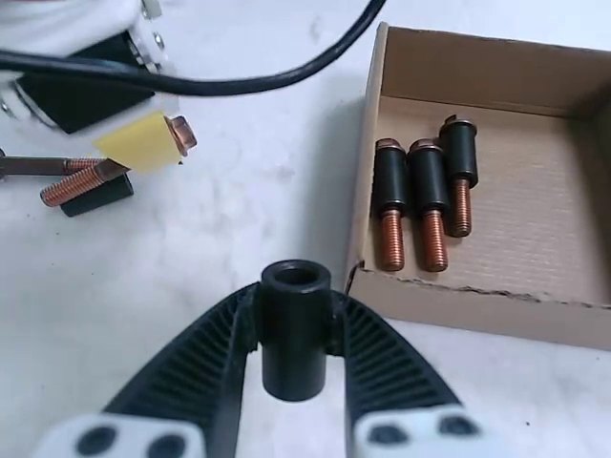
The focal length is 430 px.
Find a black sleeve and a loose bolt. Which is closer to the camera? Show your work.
Black sleeve: pixel (296, 323), depth: about 11.7 cm
Loose bolt: pixel (72, 185), depth: about 20.8 cm
Compare the depths: 11.7 < 20.8
Closer: black sleeve
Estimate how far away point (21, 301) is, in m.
0.203
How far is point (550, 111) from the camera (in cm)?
26.7
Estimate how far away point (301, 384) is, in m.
0.125
